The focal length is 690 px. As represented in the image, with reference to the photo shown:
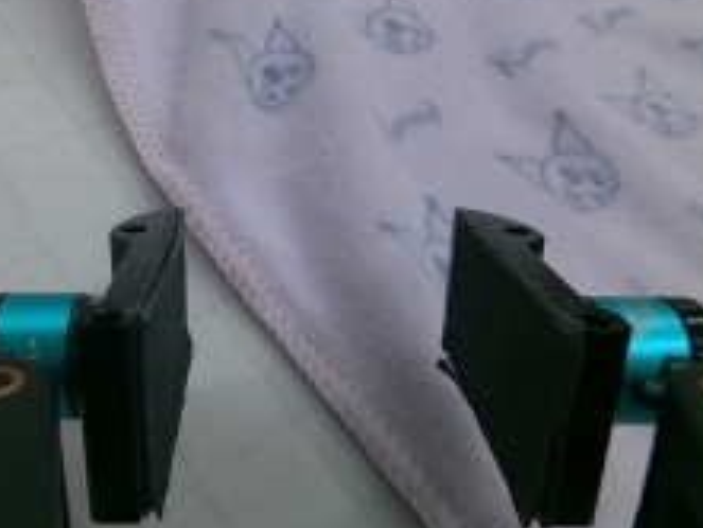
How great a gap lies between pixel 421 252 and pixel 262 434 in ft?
0.139

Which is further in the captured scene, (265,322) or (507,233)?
(265,322)

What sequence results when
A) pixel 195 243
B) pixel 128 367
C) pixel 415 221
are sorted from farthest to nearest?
pixel 415 221
pixel 195 243
pixel 128 367

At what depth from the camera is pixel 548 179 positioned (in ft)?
0.561

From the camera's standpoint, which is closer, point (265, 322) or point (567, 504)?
point (567, 504)

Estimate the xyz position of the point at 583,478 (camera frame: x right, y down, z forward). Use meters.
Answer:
(0.024, 0.022, 0.077)

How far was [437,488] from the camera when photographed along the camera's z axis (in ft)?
0.376

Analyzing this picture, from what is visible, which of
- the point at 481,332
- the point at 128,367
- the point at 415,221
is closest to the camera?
the point at 128,367

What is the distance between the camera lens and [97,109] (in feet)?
0.459

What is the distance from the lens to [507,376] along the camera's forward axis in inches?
3.36

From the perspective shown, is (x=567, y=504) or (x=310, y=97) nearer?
(x=567, y=504)

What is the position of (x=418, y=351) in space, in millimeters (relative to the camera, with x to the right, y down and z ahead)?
(10, 14, 113)

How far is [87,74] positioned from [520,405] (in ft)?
0.377

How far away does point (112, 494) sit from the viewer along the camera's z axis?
70 mm

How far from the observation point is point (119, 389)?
0.223 feet

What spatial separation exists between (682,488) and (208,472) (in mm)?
63

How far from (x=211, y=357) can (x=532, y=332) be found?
0.057m

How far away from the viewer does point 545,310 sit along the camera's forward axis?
0.256ft

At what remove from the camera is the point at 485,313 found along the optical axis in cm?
9.1

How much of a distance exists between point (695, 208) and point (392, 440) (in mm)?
110

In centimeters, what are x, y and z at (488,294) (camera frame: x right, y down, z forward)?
(1.7, 0.4, 9.1)

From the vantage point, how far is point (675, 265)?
0.169 meters

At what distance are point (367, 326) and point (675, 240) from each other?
96 mm
